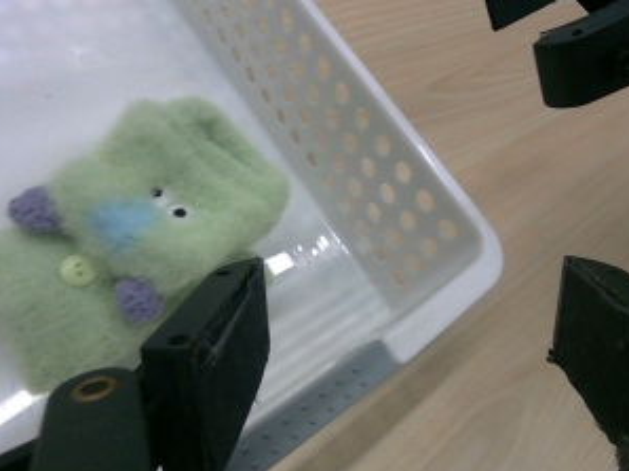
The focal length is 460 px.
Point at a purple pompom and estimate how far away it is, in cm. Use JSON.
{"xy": [140, 300], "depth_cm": 15.2}
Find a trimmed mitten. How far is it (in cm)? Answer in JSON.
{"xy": [153, 210], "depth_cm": 16.9}
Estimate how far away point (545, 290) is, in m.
0.282
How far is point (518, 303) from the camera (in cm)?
27.0
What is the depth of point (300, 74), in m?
0.212
